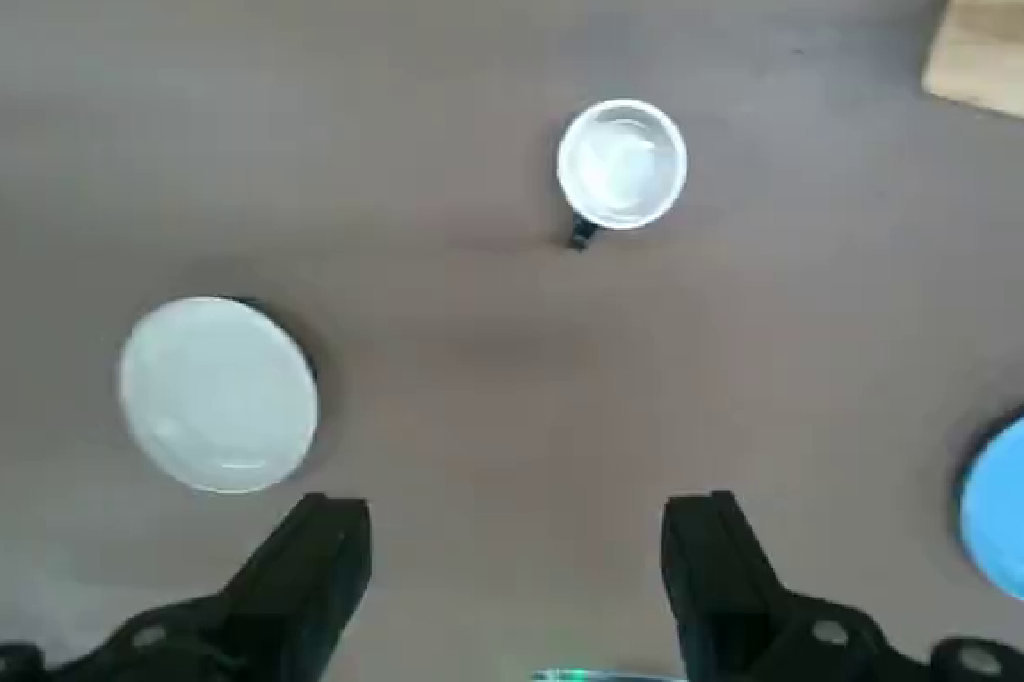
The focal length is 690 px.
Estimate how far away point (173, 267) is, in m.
0.660
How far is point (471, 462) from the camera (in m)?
0.665
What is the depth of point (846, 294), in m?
0.597
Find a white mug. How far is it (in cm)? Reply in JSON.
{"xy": [624, 164], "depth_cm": 57.0}
